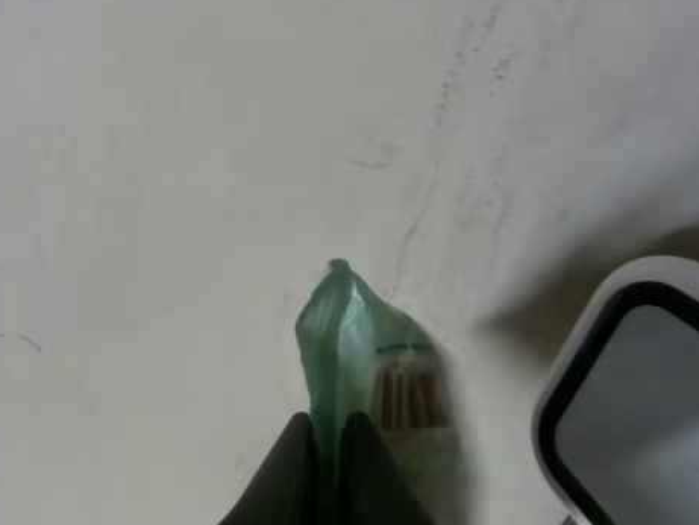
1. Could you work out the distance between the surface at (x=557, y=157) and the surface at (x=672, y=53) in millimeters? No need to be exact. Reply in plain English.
I'd say 46 mm.
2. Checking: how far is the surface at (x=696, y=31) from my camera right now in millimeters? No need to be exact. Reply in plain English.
The surface at (x=696, y=31) sits about 165 mm away.
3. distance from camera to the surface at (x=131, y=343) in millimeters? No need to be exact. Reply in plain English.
Close to 221 mm.
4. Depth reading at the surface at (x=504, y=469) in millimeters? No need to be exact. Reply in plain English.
That's 262 mm.
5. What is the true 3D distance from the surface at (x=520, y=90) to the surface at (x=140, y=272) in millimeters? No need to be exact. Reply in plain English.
Looks like 163 mm.
